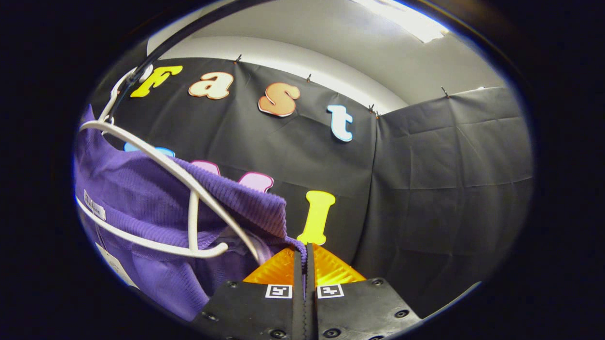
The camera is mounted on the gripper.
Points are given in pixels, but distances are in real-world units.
distance the spot at (373,93) and the spot at (344,121)
Answer in a sentence.

The direct distance between the spot at (373,93) and the spot at (344,121) works out to 115.0 cm.

Estimate depth: the spot at (298,219). Answer in a sentence.

The spot at (298,219) sits 62.0 cm from the camera.

Looking at this photo, would you say the spot at (344,121) is nearer to the camera than the spot at (331,231)?

No

Which one is more in the foreground, the spot at (390,150) or the spot at (285,167)? Answer in a sentence.

Checking the spot at (390,150) against the spot at (285,167), the one with less depth is the spot at (285,167).

How far does the spot at (228,144) lie from the point of view of this shot? Answer in a sentence.

The range from the camera to the spot at (228,144) is 57.2 cm.

